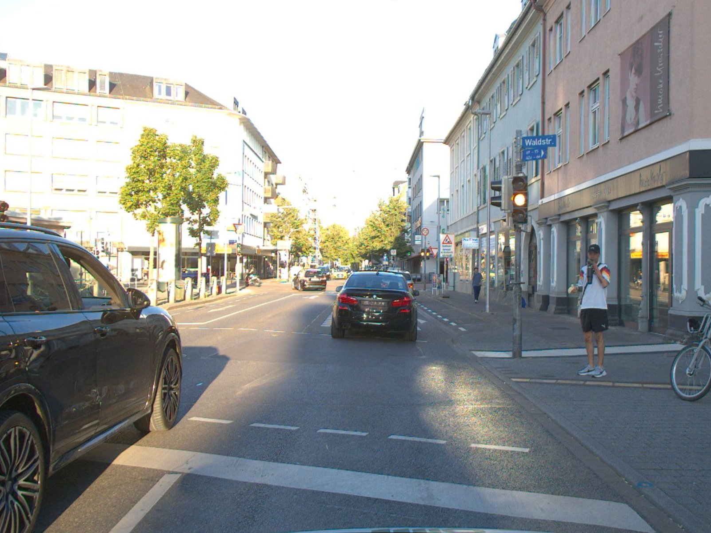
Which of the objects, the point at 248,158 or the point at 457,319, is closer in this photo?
the point at 457,319

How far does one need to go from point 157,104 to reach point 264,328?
57298 millimetres

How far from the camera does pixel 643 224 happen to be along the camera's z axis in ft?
62.1

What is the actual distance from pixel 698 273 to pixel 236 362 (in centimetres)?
928

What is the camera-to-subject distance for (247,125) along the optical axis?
78414 mm

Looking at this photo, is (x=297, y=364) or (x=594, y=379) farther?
(x=297, y=364)

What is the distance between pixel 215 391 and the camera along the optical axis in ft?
28.4

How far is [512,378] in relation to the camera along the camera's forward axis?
10115 mm

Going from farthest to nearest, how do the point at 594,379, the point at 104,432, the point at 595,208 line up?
the point at 595,208, the point at 594,379, the point at 104,432

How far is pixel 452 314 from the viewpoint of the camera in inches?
1017

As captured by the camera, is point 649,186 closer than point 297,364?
No

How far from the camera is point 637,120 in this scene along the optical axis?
17.2 metres

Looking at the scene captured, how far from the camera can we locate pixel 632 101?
57.4ft

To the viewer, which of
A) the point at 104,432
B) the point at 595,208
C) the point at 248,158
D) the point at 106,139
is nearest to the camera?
the point at 104,432

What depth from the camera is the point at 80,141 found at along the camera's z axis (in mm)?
67886

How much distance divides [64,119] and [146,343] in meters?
67.7

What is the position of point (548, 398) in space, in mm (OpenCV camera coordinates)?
(2267, 1482, 8344)

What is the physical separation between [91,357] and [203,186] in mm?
35569

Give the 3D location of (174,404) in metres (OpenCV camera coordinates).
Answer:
(-1.66, 1.22, 6.70)

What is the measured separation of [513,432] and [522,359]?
5.72 m

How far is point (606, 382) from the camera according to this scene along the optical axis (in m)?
9.54

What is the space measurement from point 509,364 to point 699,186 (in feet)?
19.5

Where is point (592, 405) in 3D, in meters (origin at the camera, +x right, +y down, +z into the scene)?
(2.62, 1.47, 7.82)
